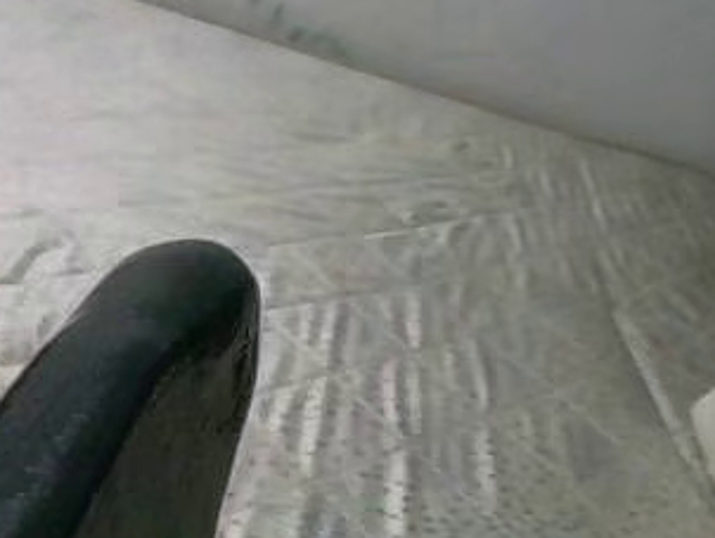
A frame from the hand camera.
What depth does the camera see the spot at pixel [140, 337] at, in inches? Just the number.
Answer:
3.1
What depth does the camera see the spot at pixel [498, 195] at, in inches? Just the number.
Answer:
47.8
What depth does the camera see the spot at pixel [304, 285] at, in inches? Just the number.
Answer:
35.8
